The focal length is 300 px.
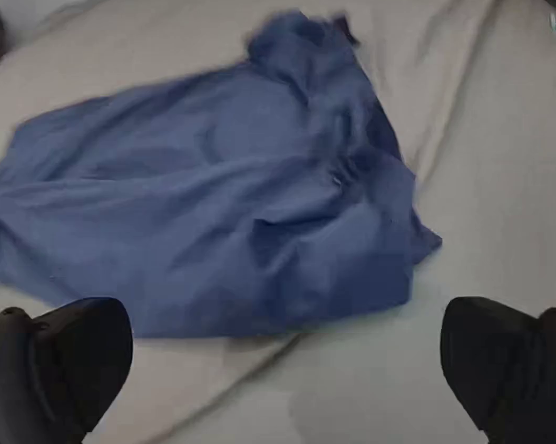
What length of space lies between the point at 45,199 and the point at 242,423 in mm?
331

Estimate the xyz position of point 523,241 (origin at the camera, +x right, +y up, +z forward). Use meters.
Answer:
(0.196, -0.026, 0.190)

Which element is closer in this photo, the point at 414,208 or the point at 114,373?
the point at 114,373

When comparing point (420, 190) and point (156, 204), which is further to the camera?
point (156, 204)

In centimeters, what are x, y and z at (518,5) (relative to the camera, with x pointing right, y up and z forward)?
(49.0, 40.5, 35.5)

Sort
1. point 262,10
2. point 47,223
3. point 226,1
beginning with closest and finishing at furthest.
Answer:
point 47,223
point 262,10
point 226,1

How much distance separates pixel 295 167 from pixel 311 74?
0.12m

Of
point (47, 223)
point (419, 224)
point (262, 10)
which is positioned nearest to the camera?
point (419, 224)

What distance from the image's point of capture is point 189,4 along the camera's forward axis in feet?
1.76

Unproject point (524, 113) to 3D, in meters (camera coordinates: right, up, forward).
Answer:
(0.277, 0.107, 0.244)

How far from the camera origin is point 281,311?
7.47 inches

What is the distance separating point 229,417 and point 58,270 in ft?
0.70

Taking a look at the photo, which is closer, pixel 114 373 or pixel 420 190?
pixel 114 373

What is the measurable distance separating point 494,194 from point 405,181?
0.09 metres

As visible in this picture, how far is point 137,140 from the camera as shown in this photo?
0.31 m

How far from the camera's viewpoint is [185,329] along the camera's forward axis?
0.673 ft

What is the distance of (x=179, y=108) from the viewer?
13.15 inches

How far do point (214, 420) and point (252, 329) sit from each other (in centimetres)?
7.2

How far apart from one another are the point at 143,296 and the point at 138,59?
16.95 inches

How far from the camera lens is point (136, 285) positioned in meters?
0.23

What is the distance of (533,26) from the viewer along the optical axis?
0.32m

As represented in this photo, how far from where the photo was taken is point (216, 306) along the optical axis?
0.659 ft

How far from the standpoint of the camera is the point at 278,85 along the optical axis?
0.32 meters
